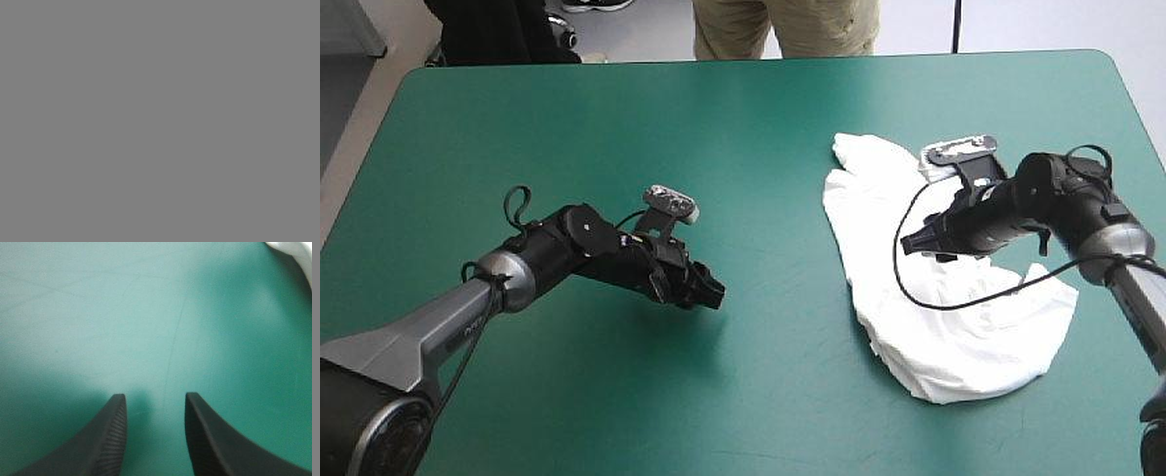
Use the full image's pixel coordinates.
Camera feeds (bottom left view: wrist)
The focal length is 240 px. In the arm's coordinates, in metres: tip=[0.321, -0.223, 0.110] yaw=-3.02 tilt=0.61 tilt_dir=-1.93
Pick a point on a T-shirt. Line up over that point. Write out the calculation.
T-shirt: at (297, 252)
Where the gripper would land: (140, 406)
Error right in the picture ≈ 0.131 m
Error up in the picture ≈ 0.118 m
Picture right, in the arm's axes = (cos(yaw), sin(yaw)) = (cos(-3.02), sin(-3.02)) = (-0.993, -0.121)
Picture up, in the arm's axes = (-sin(yaw), cos(yaw)) = (0.121, -0.993)
Move = error right · picture right + error up · picture up = 0.131 · (-0.993, -0.121) + 0.118 · (0.121, -0.993) = (-0.116, -0.133) m
New position = tip + move = (0.321, -0.223) + (-0.116, -0.133) = (0.205, -0.356) m
Distance to move = √((-0.116)² + (-0.133)²) = 0.176 m
Lined up to begin with (within 0.02 m)? 0.176 ≥ 0.02, so no
